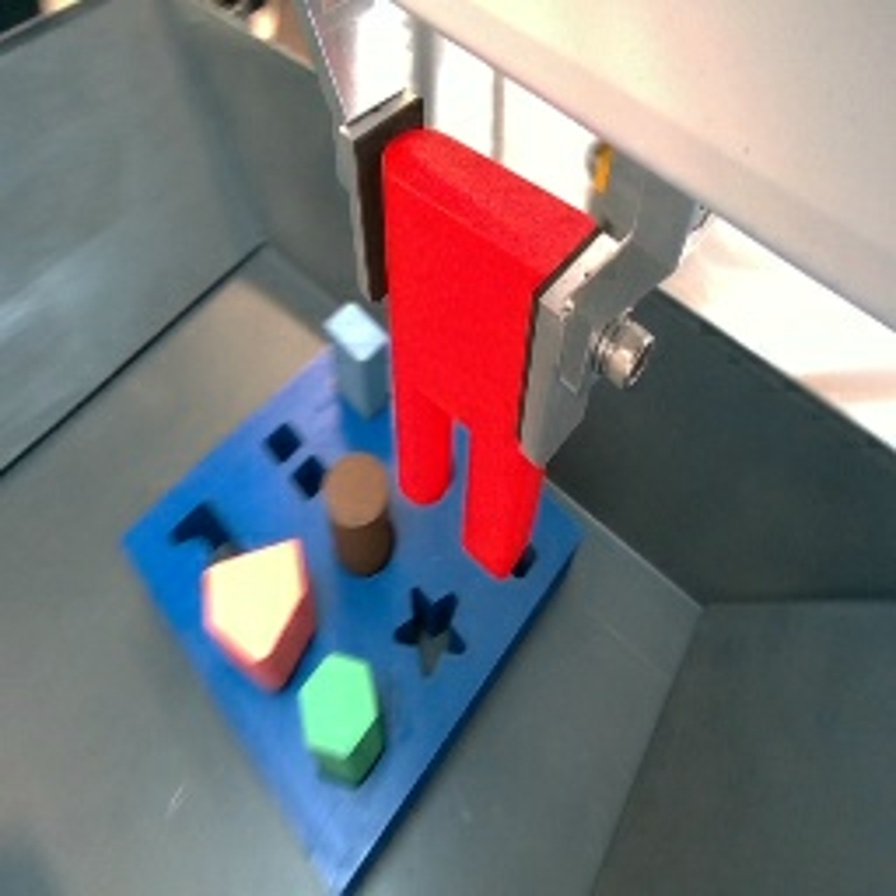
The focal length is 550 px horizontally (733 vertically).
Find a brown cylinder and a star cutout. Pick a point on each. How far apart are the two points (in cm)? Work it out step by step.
Brown cylinder: at (355, 491), depth ≈ 33.4 cm
Star cutout: at (432, 631), depth ≈ 38.5 cm
Difference across the image ≈ 9.0 cm
Depth difference = 38.5 − 33.4 = 5.1 cm
Straight-line distance = √(difference across the image² + depth difference²) = √(9.0² + 5.1²) = 10.3 cm
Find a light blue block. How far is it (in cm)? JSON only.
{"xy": [362, 348], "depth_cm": 38.3}
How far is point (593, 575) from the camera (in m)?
0.423
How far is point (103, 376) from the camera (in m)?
0.486
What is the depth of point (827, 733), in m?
0.301
